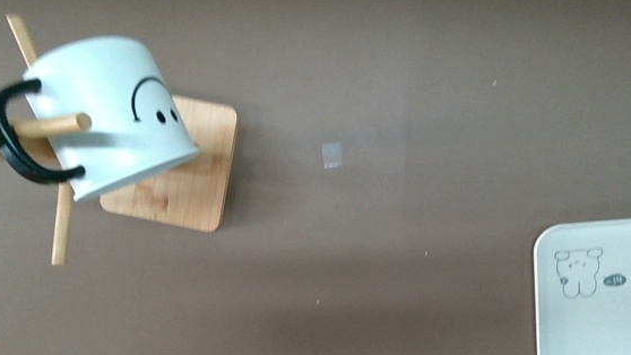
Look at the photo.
> How wide should I open the fingers to get around the cup (m)? Use a full sentence.
The width of the cup is 0.113 m.
